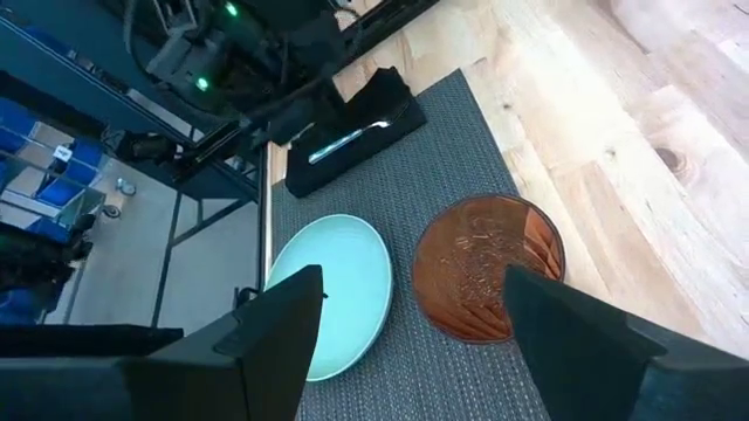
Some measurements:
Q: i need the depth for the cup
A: ~210 millimetres
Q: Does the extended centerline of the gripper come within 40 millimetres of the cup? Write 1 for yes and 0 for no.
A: 0
